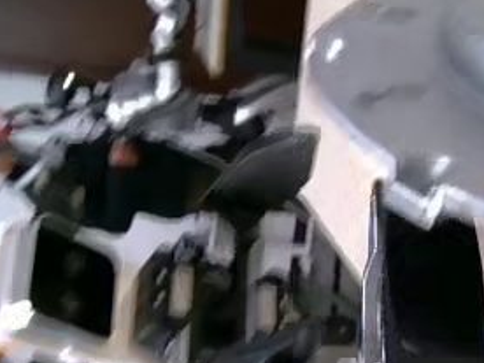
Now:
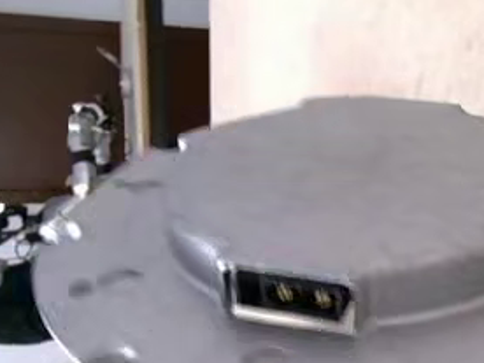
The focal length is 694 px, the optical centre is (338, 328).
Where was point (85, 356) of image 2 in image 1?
[398, 155]
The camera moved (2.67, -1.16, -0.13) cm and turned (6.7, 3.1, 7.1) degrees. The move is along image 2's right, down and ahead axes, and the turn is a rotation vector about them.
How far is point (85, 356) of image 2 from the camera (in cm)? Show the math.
Same point in image 1: (398, 155)
Lens distortion: small
With the camera's turn undone = (398, 155) rotated by (-6.7, -3.1, -7.1) degrees = (343, 236)
Parallax in x = 343 - 85 = 258 px
Pixels from centre = 343 - 338 = 5 px
Depth = (focal length * move right - pixels from centre * move ahead) / parallax = (694 * 2.67 - 5 * (-0.13)) / 258 = (1852.98 - (-0.65)) / 258 = 1853.63 / 258 = 7.2 cm
